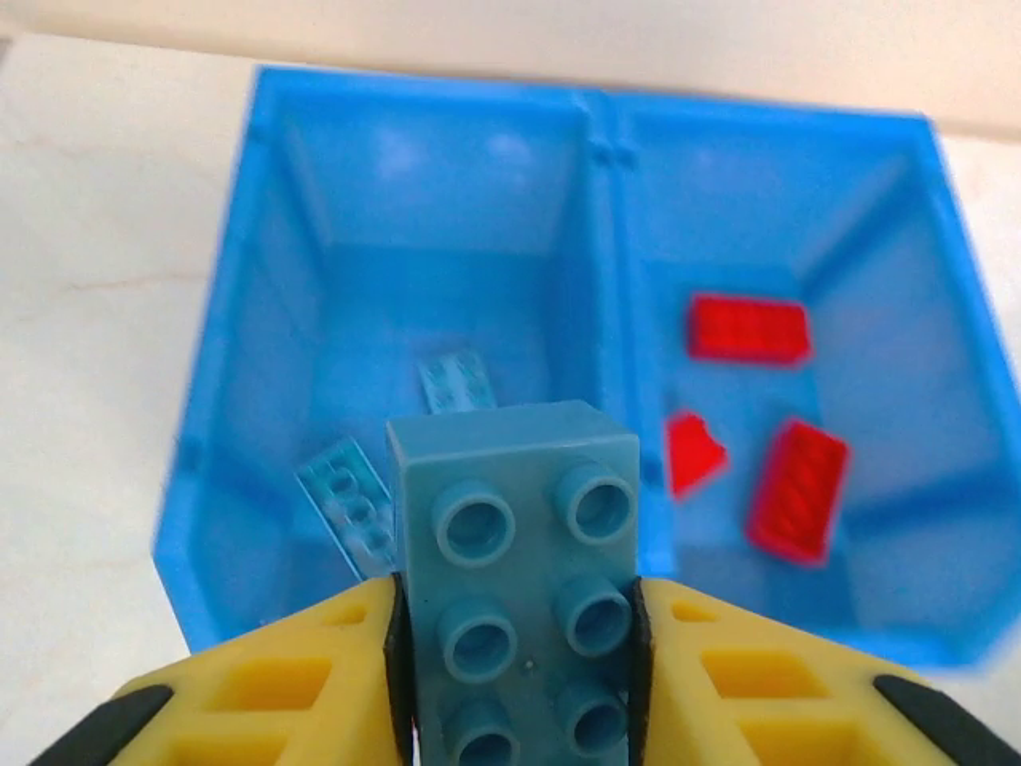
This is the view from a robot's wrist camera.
I want the one farther from the camera, the blue bin @ <533, 227> or the light blue brick @ <516, 495>. -> the blue bin
distance from the red lego @ <792, 519> to the light blue brick @ <516, 495>? -> 26.4 cm
Where along the depth axis is the red lego @ <792, 519>, counting from the camera? -> 30.0 cm
The red lego @ <792, 519>, length end to end? -> 6.8 cm
